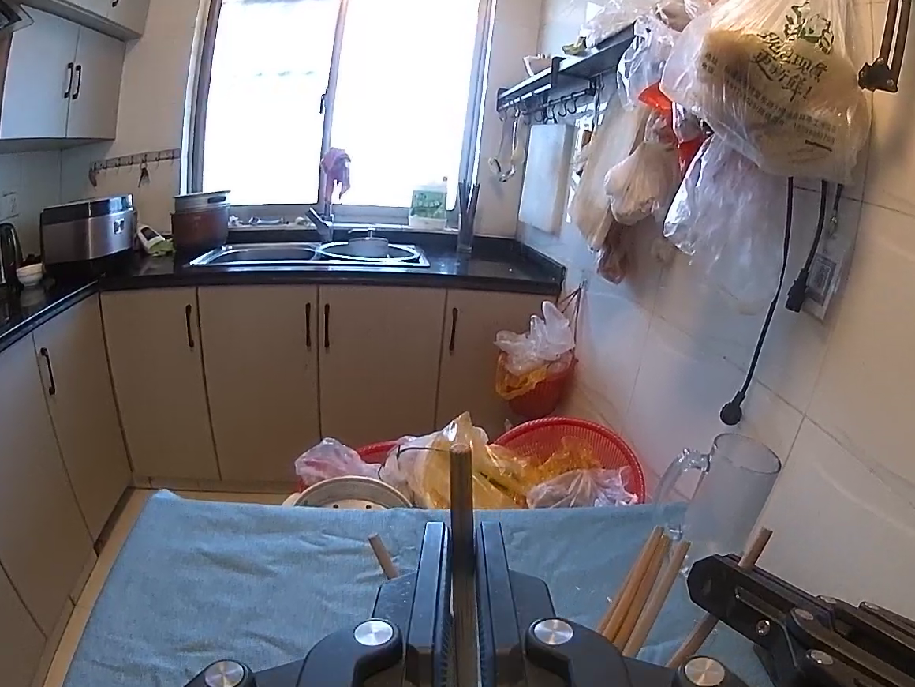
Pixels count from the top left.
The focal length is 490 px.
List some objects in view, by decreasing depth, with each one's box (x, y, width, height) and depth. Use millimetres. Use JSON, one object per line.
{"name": "white cutting board", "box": [519, 123, 55, 112], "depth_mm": 1460}
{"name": "stainless steel sink", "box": [189, 242, 240, 28], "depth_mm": 1407}
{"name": "white plastic bag", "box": [495, 301, 80, 76], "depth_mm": 1182}
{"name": "silver rice cooker", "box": [40, 194, 96, 72], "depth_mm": 1022}
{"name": "red plastic basket", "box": [495, 417, 152, 86], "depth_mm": 982}
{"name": "white plastic bag", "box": [528, 467, 109, 42], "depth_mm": 879}
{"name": "white plastic bag", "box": [294, 438, 85, 48], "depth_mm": 866}
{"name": "white plastic bag", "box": [569, 97, 81, 154], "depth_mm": 865}
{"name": "white plastic bag", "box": [604, 113, 76, 112], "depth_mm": 790}
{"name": "white plastic bag", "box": [664, 135, 123, 178], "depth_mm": 572}
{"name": "clear glass mug", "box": [655, 433, 126, 134], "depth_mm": 416}

